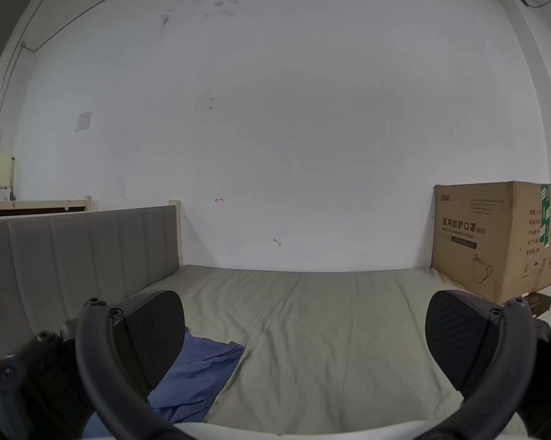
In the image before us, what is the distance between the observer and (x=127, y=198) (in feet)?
4.377

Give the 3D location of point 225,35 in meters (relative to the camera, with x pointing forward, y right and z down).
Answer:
(1.127, -0.385, -1.217)

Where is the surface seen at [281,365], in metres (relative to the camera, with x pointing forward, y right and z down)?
(0.496, 0.004, 0.373)

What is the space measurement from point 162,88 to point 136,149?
44.8cm

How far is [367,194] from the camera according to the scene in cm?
114.2

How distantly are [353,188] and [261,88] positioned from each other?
31.12 inches

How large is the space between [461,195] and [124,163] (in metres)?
2.052

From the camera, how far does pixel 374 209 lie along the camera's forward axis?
45.13 inches

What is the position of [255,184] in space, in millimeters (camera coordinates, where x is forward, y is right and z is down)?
(1212, -113, -195)

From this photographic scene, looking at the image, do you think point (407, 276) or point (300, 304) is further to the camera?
point (407, 276)

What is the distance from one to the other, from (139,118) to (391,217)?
175.9 cm

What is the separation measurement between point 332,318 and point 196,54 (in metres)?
1.681

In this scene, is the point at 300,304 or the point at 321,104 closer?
the point at 300,304

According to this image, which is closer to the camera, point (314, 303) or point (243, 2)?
point (314, 303)

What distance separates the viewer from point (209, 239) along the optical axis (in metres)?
1.282

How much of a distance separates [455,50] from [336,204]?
1.496 metres

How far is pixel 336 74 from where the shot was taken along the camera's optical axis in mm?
1076

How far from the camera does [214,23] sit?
3.689 feet

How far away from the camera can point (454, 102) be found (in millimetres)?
978

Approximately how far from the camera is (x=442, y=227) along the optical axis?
1.019 metres

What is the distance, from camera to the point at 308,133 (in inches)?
44.99
